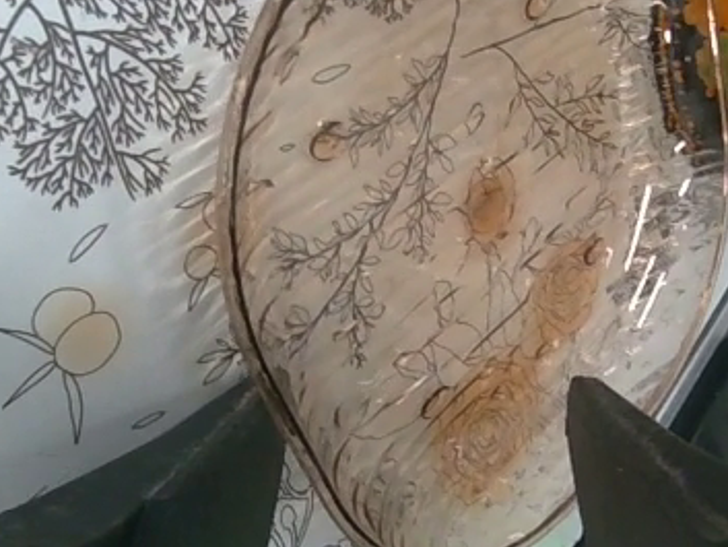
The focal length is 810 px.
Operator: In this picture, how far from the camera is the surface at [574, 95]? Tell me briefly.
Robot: The depth is 19.3 cm.
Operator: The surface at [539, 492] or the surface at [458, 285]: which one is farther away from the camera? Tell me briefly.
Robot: That's the surface at [539, 492].
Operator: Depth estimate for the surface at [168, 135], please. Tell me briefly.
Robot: 13.2 cm, roughly.
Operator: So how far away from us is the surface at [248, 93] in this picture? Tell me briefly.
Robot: Close to 14.0 cm.
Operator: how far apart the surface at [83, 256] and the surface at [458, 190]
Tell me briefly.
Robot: Just about 8.1 cm.
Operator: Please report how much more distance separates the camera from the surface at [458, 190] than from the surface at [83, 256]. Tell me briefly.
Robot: 4.8 cm farther.
